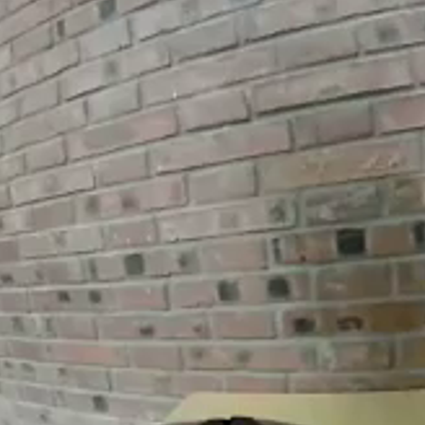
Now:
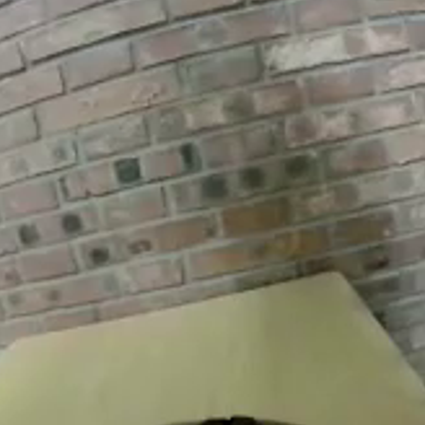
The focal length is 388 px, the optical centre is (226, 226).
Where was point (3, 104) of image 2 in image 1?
[221, 153]
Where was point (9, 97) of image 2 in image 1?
[228, 146]
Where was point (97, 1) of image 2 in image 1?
[336, 55]
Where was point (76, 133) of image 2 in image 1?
[299, 194]
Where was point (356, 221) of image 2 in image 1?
out of view
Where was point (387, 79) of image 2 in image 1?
out of view
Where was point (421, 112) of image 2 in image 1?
out of view
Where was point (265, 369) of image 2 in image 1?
out of view
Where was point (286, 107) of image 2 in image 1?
out of view
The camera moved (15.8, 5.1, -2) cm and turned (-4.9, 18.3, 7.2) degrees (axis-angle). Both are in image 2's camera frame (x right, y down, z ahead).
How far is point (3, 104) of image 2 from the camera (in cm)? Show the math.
Match in image 1: (221, 153)
Lens distortion: too large to triangulate
Depth ≈ 58.8 cm
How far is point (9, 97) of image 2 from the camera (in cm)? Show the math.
Match in image 1: (228, 146)
Lens distortion: too large to triangulate
Depth ≈ 58.5 cm
